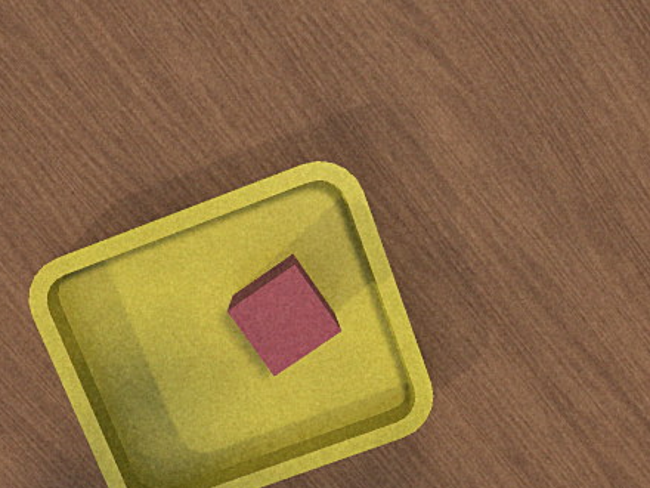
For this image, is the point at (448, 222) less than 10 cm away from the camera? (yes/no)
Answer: No
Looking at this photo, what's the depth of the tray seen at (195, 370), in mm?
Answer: It's about 265 mm away.
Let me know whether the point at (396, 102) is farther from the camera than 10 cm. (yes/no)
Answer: Yes
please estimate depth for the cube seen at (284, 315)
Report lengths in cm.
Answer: Depth: 23.5 cm.
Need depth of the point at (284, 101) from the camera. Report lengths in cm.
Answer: The point at (284, 101) sits about 25.9 cm away.
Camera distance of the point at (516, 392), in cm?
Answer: Maybe 27.9 cm.
